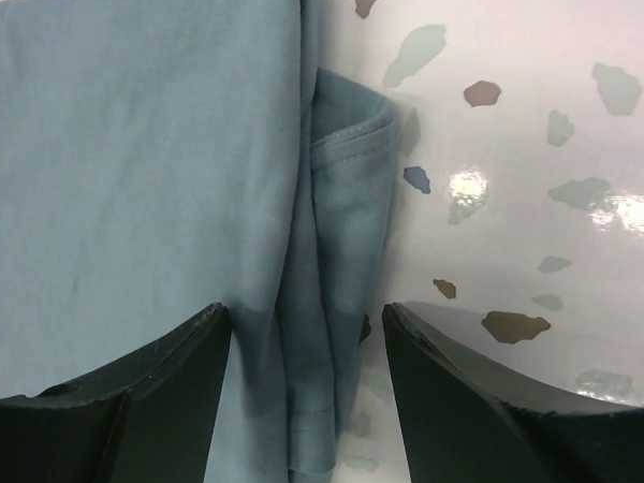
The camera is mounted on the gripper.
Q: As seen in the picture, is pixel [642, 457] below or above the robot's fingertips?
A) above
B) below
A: B
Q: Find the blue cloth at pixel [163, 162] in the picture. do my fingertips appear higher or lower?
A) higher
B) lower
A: B
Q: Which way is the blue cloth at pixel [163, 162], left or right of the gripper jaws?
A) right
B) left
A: B
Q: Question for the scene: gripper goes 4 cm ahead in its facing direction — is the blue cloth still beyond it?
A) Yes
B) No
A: A
